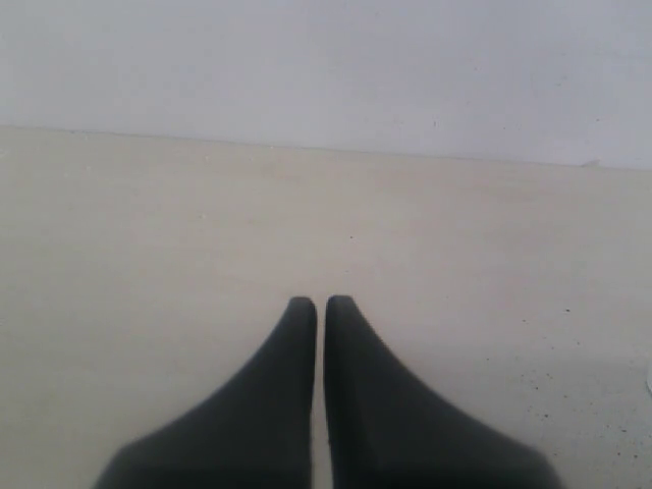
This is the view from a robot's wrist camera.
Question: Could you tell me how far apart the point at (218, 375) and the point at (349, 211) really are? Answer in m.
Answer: 0.26m

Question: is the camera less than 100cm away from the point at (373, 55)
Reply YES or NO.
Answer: YES

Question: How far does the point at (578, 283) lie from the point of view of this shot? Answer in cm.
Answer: 46cm

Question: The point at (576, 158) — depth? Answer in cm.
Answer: 68cm

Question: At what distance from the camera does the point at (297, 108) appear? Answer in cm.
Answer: 66cm

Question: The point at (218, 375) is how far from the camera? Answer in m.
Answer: 0.35m

